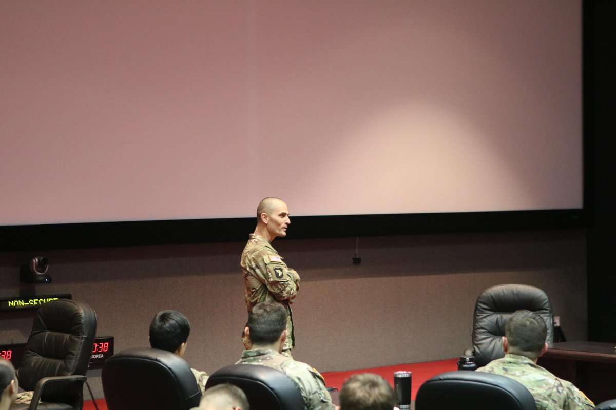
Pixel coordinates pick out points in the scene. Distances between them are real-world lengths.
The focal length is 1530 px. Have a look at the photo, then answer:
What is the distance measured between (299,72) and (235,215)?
4.30 ft

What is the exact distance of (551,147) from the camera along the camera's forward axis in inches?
572

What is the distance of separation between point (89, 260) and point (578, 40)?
621cm

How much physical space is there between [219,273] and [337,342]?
147 centimetres

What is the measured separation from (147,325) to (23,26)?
2.43 meters

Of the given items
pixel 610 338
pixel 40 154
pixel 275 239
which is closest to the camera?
pixel 40 154

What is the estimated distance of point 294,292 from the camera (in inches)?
342

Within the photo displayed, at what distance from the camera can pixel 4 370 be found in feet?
17.7

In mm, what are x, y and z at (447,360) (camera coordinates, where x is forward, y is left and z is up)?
(13828, -1267, -1407)

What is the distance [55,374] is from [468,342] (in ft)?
21.6

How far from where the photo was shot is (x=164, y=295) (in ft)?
36.9

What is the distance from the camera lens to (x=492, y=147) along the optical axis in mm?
13914

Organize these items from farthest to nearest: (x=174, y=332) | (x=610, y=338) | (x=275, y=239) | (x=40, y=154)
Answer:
(x=610, y=338)
(x=275, y=239)
(x=40, y=154)
(x=174, y=332)

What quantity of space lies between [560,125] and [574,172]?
0.51 meters

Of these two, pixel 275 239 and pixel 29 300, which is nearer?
pixel 29 300

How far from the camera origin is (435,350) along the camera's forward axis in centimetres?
1370

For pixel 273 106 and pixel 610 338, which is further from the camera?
pixel 610 338

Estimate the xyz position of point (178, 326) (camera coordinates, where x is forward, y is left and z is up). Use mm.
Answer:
(6301, 533, -503)

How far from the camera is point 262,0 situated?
11664 mm

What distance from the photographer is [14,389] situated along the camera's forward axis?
555cm

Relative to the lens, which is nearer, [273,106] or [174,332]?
[174,332]

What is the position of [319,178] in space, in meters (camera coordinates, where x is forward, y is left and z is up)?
(12.14, -0.09, 0.21)

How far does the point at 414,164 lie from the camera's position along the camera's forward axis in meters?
13.1
